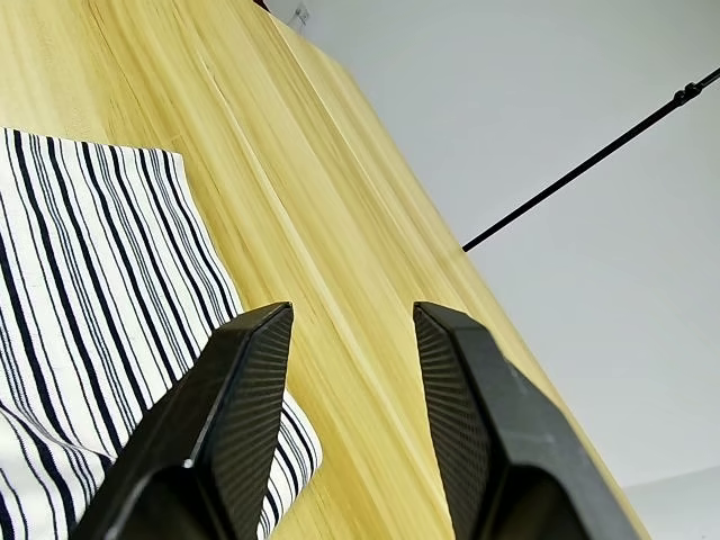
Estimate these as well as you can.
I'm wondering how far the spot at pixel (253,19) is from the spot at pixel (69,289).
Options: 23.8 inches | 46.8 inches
23.8 inches
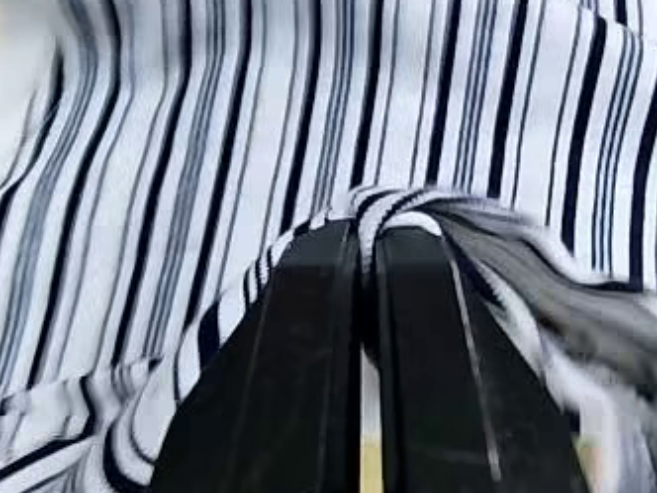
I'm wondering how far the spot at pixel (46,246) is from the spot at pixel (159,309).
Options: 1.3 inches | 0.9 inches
1.3 inches
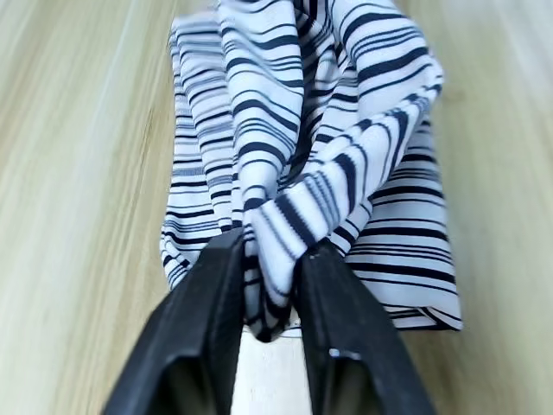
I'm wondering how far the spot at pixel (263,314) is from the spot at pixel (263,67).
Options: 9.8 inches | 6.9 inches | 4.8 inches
4.8 inches
